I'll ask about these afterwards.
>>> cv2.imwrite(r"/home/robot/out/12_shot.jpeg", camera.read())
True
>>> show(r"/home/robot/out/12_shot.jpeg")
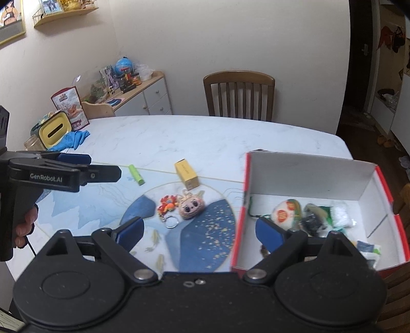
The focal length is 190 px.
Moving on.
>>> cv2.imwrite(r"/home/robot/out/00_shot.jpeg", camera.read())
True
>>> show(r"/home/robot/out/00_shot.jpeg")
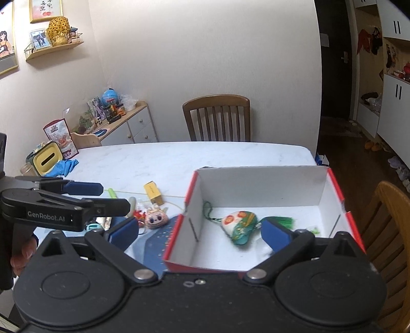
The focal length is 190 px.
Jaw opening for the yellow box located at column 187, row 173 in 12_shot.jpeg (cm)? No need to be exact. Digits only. 4
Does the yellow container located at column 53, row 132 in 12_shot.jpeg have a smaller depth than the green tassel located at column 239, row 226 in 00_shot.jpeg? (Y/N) N
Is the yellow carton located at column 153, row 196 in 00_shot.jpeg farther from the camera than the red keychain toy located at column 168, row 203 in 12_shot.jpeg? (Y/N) Y
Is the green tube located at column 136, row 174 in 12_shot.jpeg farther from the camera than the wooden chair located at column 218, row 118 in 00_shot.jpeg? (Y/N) N
